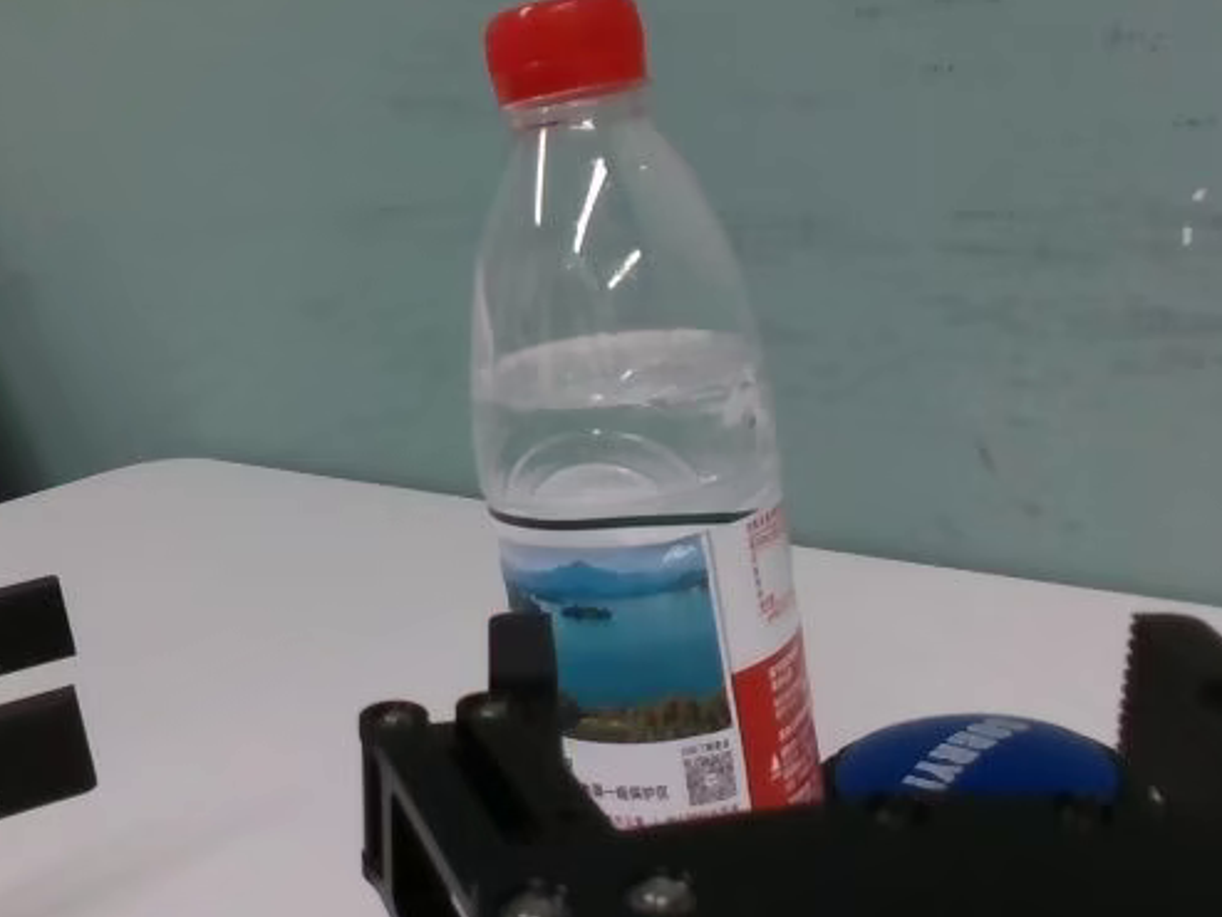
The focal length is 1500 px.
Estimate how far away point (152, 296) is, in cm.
103.8
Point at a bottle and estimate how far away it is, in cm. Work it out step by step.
Position in the image: (625, 447)
Edge pixels: (474, 429), (766, 387)
Size in the image = sqrt((766 - 474)^2 + (429 - 387)^2) = 295 px
Physical size: about 6.1 cm
Depth = focal length * physical size / size in the image = 1500 * 6.1 / 295 = 31.0 cm
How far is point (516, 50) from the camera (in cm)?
29.7
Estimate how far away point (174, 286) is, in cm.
101.1
